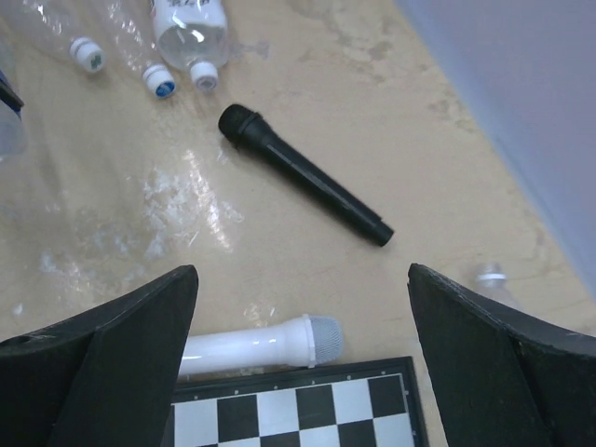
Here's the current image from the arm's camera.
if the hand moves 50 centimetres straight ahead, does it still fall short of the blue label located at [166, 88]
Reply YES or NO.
NO
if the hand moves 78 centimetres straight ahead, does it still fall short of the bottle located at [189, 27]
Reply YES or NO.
NO
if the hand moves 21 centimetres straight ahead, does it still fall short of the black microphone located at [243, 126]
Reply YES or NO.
YES
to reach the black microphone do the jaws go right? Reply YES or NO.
NO
